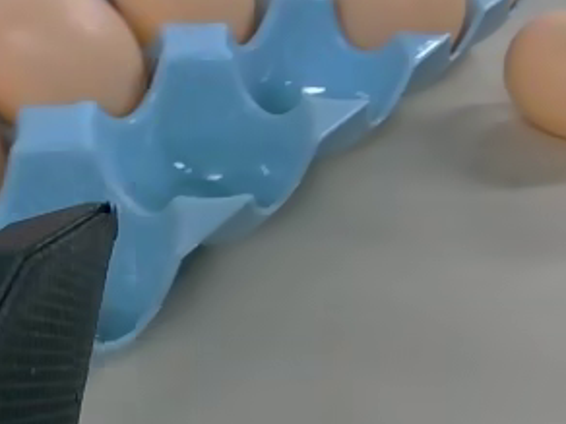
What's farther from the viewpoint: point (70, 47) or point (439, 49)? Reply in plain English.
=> Ranking point (70, 47) and point (439, 49) by depth, the farther comes out as point (439, 49).
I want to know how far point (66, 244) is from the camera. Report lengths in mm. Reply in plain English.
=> Along the camera's viewing axis, point (66, 244) is 86 mm out.
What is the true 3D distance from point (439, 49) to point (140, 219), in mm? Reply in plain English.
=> The real-world distance between point (439, 49) and point (140, 219) is approximately 102 mm.
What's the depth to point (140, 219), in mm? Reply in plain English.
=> The distance between the lens and point (140, 219) is 172 mm.
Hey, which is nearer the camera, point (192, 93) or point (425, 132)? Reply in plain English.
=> Between point (192, 93) and point (425, 132), the lens is nearest to point (192, 93).
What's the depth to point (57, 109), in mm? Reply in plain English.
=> From the lens, point (57, 109) is about 178 mm away.
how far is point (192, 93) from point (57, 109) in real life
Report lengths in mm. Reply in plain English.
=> Going straight from point (57, 109) to point (192, 93) covers 36 mm.
